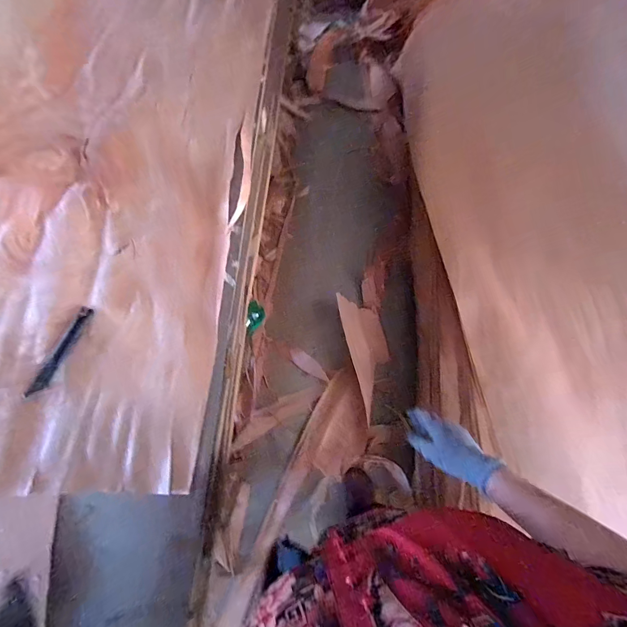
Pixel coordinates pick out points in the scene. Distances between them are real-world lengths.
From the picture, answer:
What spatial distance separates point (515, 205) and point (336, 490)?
1.163m

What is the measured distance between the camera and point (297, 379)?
1.333m

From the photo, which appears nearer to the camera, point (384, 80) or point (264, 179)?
point (264, 179)

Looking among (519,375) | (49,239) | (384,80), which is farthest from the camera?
(384,80)

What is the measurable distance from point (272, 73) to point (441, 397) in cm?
112.9

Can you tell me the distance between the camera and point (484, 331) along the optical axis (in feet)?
3.453

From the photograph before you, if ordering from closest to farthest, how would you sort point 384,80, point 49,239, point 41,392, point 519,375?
point 41,392 → point 49,239 → point 519,375 → point 384,80

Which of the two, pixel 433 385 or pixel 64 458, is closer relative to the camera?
pixel 64 458

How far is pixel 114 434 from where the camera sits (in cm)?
52.7

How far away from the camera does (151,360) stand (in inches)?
22.55

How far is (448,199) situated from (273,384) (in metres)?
0.925

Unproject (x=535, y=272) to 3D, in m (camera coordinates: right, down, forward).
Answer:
(0.715, -0.132, 1.098)

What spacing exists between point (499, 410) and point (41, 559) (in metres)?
1.042

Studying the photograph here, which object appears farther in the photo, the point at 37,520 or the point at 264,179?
the point at 264,179

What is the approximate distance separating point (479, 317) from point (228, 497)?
1.025 m

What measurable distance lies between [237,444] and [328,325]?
0.554 m

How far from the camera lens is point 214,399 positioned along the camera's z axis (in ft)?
1.958

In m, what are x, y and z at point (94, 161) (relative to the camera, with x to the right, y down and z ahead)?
(-0.446, -0.310, 0.696)

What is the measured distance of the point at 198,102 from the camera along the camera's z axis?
80.5 centimetres

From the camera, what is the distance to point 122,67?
82.0 cm

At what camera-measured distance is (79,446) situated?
517mm

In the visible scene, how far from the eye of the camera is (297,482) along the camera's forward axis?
47.28 inches

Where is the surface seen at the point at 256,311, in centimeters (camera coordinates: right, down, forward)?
(-22.9, -1.0, 137.9)
